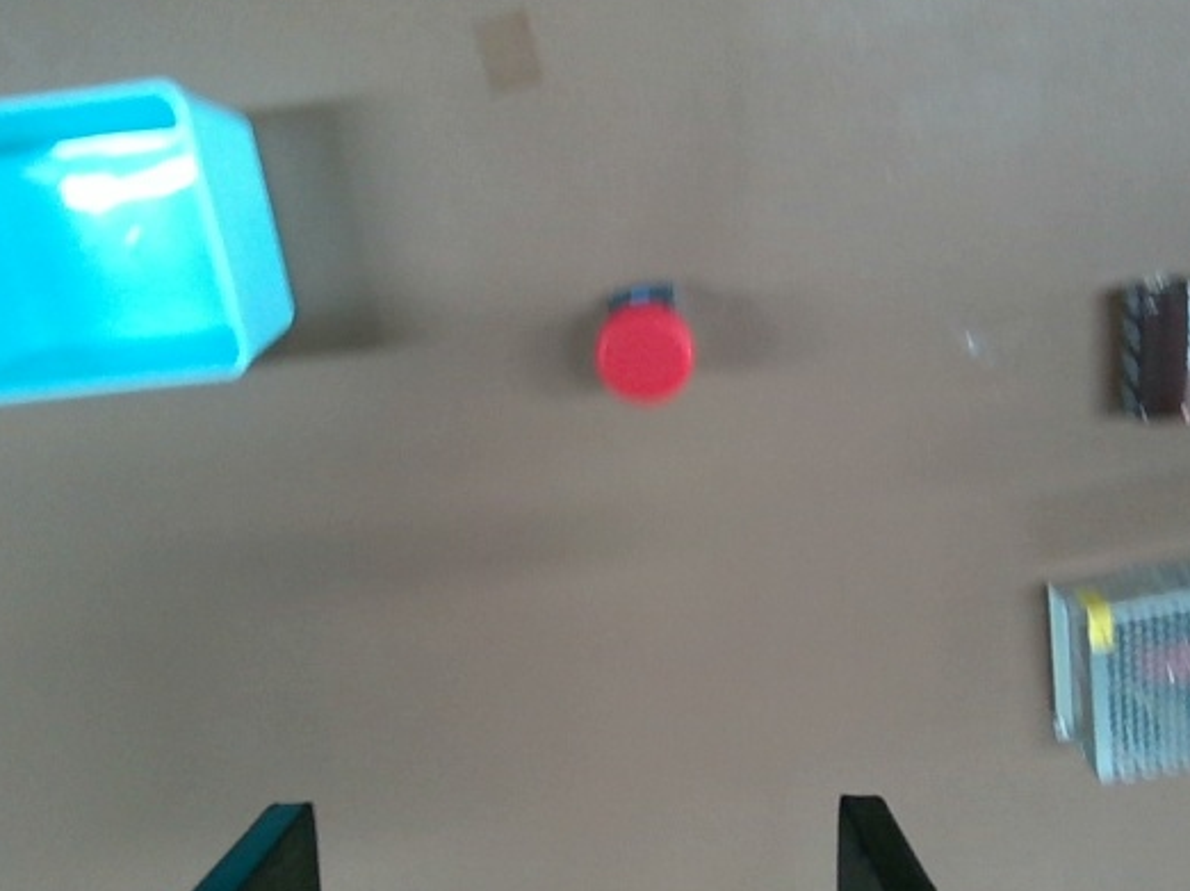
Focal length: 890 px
Is the cyan-blue plastic bin located at 92,249 closer to the image's left edge than to its right edge?
Answer: yes
In an upside-down mirrored copy of this picture, flipped only top to bottom, which half holds the cyan-blue plastic bin located at 92,249: left or right?
Answer: left
